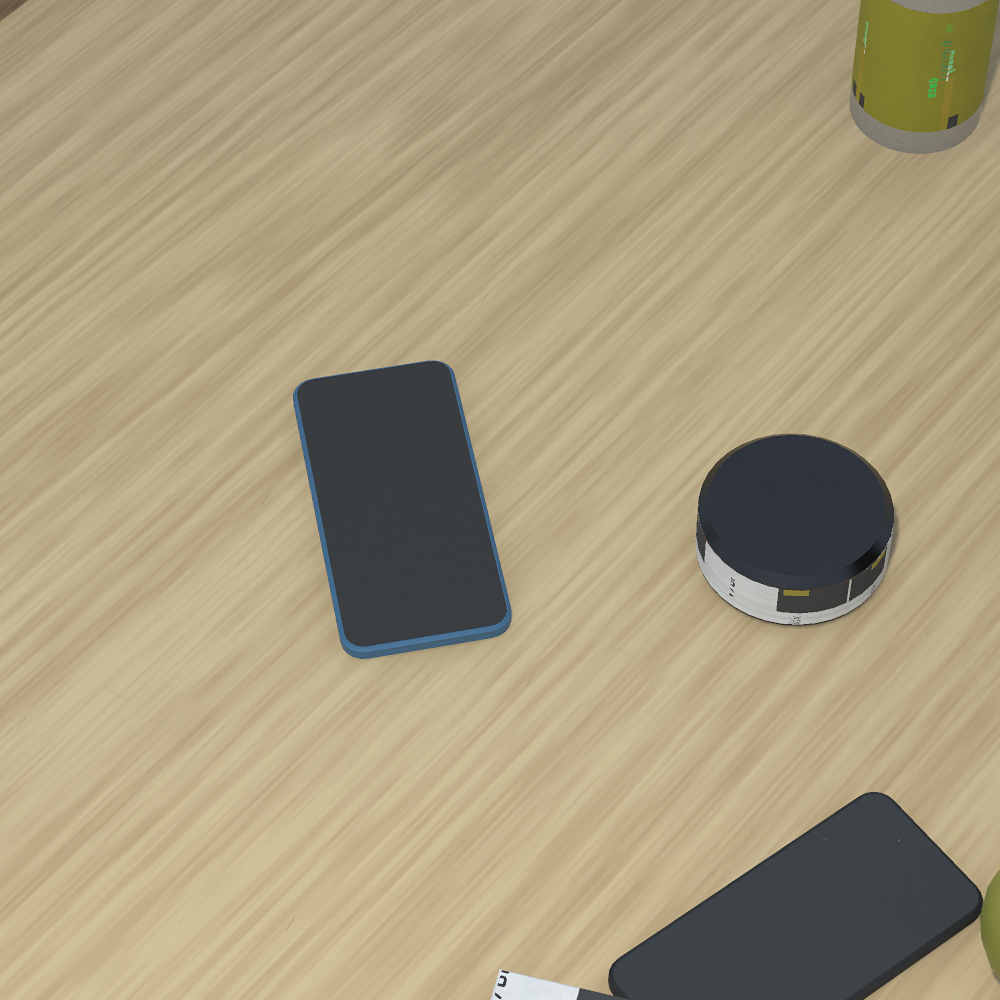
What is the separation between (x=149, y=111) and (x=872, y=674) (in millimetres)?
478

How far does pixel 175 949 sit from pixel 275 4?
0.550 metres

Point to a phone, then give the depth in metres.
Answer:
(812, 917), 1.191 metres

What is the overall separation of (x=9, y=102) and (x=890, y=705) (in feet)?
1.806

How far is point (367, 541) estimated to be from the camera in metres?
1.308

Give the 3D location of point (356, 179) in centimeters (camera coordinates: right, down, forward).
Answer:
(-7.0, -15.7, 145.3)

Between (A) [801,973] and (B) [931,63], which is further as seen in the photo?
(B) [931,63]

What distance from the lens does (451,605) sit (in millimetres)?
1286

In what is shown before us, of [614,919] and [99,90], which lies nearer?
[614,919]

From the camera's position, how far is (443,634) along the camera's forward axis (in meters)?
1.277

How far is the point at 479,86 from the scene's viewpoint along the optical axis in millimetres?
1491

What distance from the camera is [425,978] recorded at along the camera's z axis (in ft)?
3.889

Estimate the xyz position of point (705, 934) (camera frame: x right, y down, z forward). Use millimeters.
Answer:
(82, 174, 1187)

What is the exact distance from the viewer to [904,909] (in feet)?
3.914

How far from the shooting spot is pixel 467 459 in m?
1.335

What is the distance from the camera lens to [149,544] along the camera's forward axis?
1319mm

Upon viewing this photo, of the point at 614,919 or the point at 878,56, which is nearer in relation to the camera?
the point at 614,919

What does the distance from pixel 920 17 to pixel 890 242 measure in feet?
0.356
